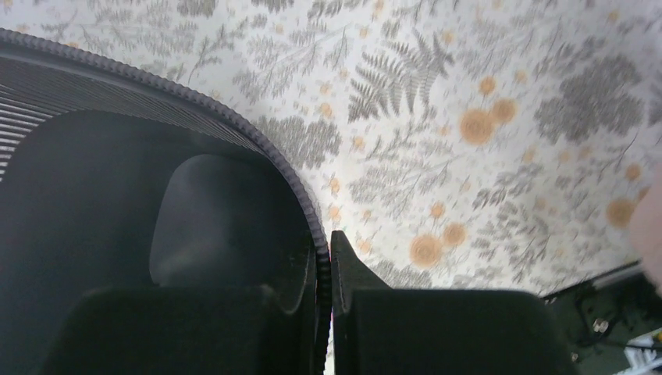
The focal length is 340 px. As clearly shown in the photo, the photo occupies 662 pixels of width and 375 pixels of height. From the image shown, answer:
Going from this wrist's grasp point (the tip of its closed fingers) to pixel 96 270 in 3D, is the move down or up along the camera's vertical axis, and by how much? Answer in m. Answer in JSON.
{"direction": "down", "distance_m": 0.027}

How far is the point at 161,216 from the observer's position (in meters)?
0.205

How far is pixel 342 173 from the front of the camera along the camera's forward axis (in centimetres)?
42.6

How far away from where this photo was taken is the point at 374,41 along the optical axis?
1.403 feet

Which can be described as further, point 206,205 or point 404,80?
point 404,80

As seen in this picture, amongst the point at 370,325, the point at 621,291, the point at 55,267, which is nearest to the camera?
the point at 370,325

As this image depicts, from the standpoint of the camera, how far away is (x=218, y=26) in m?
0.425

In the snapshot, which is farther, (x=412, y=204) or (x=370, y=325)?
(x=412, y=204)

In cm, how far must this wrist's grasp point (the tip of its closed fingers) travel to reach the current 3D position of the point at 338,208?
27.6

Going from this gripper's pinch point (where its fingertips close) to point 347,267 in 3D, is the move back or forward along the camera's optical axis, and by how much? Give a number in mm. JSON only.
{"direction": "back", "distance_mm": 52}

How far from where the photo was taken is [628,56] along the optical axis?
43.3 cm

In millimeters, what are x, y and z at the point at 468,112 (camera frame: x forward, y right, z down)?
(429, 175, -100)

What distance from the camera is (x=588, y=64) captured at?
432 mm

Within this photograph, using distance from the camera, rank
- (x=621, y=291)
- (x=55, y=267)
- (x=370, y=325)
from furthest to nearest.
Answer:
(x=621, y=291) > (x=55, y=267) > (x=370, y=325)

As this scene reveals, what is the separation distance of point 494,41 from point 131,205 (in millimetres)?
451

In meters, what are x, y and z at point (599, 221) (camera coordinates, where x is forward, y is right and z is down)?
(0.431, 0.347, 0.039)

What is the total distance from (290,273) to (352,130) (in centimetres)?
35.0

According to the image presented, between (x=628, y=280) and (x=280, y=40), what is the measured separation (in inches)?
21.13

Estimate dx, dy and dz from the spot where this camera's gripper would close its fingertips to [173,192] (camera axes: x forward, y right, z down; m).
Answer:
(0.053, -0.094, -0.018)

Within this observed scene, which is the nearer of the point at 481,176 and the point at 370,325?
the point at 370,325

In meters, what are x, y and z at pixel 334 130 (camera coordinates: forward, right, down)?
(0.426, 0.002, -0.077)

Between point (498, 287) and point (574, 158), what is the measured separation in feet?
0.635

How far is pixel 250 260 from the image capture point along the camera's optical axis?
0.198 metres

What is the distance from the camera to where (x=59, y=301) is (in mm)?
183

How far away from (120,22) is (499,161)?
0.516m

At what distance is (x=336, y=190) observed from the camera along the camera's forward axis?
425 mm

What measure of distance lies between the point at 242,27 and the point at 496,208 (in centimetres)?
39.8
